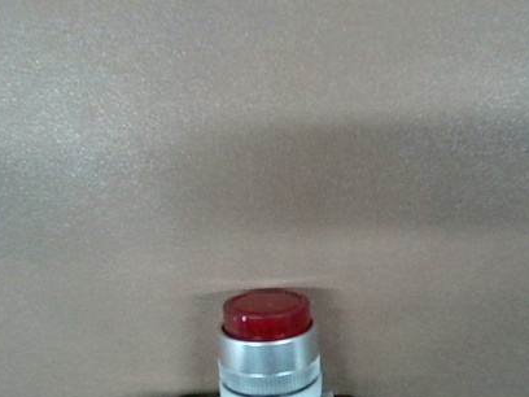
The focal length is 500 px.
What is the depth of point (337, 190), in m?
0.144
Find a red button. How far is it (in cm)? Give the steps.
Pixel: (265, 314)
Edge pixels: (223, 315), (310, 315)
Size in the image = 310 − 223 = 87 px
Real size ≈ 2.3 cm
Depth = focal length × real size ÷ size in the image = 500 × 2.3 ÷ 87 = 13.2 cm
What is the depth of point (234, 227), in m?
0.145
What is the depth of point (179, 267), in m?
0.148
